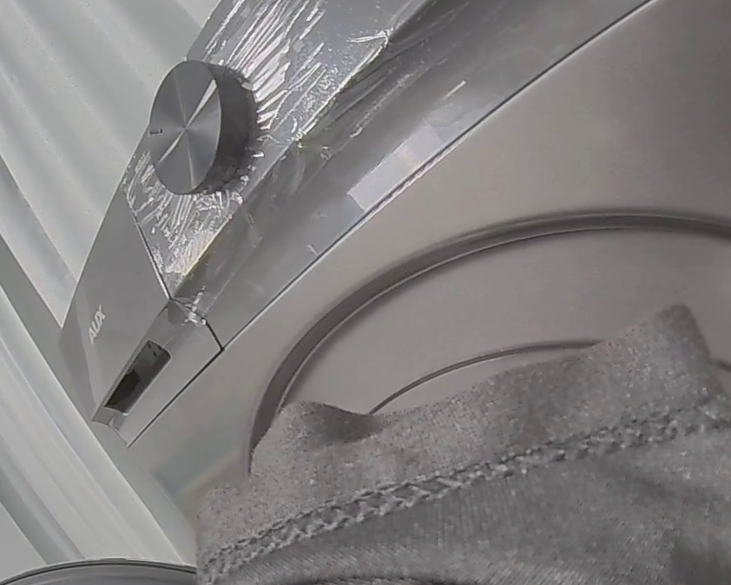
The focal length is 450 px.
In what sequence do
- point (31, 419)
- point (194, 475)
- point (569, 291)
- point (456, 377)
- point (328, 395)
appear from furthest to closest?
point (31, 419) → point (194, 475) → point (328, 395) → point (456, 377) → point (569, 291)

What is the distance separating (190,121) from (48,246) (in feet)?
4.140

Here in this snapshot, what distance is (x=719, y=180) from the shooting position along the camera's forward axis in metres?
0.122

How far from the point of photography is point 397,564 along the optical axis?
4.9cm

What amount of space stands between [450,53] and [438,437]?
0.437 feet

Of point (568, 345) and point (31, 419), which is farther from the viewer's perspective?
point (31, 419)

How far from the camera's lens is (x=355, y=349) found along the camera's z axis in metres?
0.214

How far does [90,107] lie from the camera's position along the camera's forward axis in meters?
0.930

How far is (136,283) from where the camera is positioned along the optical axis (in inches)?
10.11

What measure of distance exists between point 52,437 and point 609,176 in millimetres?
1649

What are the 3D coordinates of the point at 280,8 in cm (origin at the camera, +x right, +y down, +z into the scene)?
(-3.0, -11.4, 17.0)

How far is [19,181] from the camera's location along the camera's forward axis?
1.133m

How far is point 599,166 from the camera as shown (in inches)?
5.45

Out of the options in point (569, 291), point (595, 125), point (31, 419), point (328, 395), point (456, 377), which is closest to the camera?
point (595, 125)

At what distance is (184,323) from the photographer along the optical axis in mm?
248

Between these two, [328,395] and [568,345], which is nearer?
[568,345]

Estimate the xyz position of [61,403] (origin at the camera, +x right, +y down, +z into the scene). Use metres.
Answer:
(-0.897, 0.283, 1.133)

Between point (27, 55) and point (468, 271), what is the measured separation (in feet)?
4.547

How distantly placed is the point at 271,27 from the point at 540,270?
0.455 ft

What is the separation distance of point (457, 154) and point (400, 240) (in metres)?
0.039

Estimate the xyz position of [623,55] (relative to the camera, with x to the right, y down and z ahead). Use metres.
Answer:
(0.076, -0.074, 0.125)

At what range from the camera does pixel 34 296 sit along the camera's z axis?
3.781 ft

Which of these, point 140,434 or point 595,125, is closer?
point 595,125
